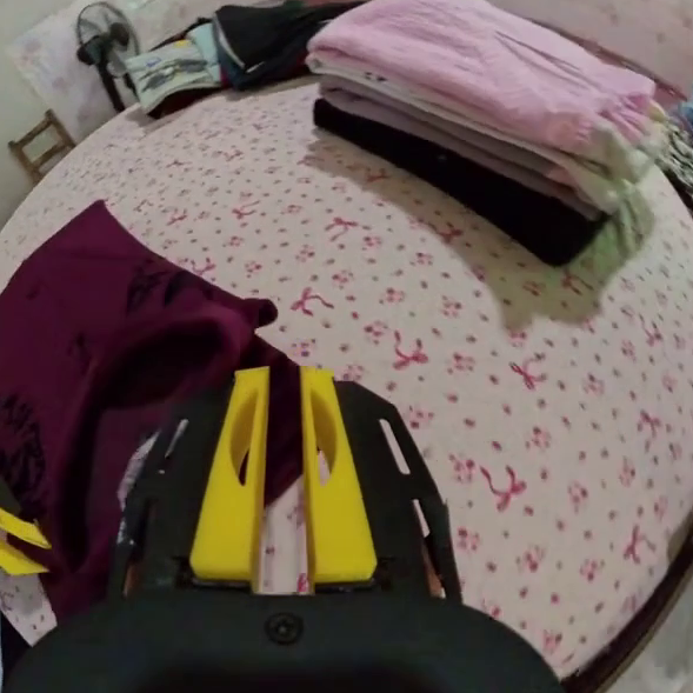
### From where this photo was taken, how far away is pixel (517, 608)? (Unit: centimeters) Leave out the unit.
16.7

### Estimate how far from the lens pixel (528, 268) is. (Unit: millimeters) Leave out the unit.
291

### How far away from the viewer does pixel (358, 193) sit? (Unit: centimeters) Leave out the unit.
35.5

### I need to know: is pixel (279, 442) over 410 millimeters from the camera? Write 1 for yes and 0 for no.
0

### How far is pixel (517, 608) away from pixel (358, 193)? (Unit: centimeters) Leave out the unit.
40.6

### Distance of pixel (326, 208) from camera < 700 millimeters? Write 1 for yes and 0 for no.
1

